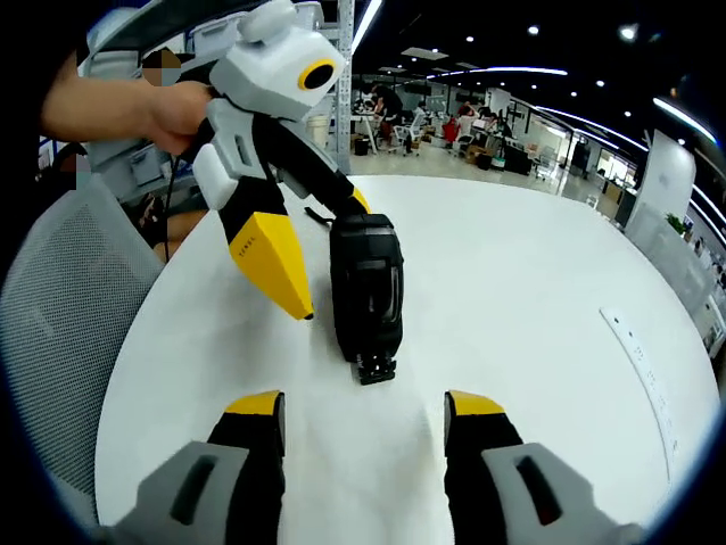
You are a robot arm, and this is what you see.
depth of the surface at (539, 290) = 22.9 cm
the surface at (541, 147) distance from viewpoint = 373.5 cm
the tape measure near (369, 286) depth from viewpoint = 13.8 cm
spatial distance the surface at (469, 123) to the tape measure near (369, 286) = 515.9 cm
